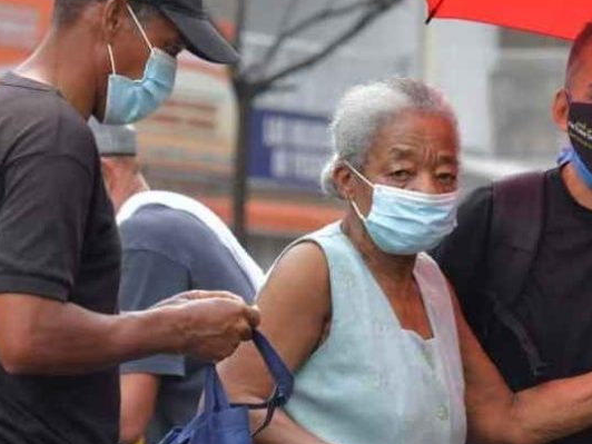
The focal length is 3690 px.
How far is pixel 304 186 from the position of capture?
3795 centimetres

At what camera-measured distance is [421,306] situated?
7.43 metres

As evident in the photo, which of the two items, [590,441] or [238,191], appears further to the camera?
[238,191]

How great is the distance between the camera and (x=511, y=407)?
7.61m

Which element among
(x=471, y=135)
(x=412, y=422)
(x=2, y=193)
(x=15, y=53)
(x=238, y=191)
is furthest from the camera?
(x=471, y=135)

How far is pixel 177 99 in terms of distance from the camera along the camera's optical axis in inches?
1434

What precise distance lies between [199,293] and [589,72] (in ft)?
5.82

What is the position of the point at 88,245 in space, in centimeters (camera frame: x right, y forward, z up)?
(-34, 611, -4)

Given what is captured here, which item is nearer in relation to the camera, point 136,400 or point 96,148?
point 96,148

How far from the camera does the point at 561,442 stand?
770 centimetres

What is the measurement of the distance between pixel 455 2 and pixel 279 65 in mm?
29706

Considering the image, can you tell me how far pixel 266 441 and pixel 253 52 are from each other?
29.8m

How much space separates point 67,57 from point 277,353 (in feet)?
3.15

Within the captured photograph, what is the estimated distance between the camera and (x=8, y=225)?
5.83 metres

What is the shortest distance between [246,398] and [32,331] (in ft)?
4.33

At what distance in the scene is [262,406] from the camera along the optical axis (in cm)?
701

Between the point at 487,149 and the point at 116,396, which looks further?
the point at 487,149

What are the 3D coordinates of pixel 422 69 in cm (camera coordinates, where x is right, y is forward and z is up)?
(138, 4022, 166)

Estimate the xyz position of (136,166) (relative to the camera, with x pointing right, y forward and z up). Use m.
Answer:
(-0.43, 9.99, 0.15)

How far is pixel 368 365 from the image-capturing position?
7.12 metres

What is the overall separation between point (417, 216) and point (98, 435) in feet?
3.79

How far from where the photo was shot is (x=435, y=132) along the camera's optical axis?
725 centimetres

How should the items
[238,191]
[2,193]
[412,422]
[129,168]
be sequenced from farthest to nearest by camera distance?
[238,191], [129,168], [412,422], [2,193]
